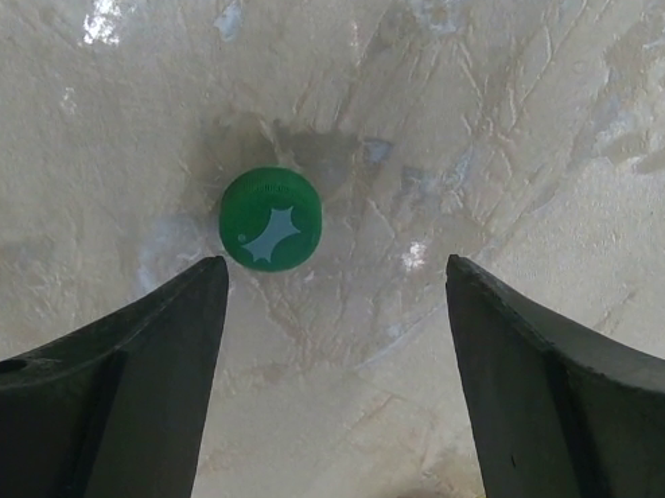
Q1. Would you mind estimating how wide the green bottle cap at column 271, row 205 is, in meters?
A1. 0.029m.

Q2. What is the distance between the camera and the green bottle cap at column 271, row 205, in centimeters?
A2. 14.8cm.

